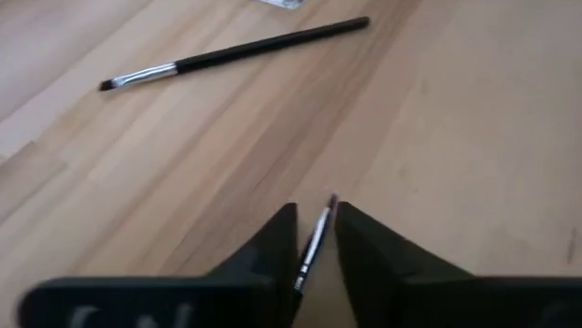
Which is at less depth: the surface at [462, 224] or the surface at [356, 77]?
The surface at [462, 224]
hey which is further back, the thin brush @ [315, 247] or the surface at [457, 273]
The thin brush @ [315, 247]
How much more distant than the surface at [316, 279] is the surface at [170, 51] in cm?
Approx. 4.6 centimeters
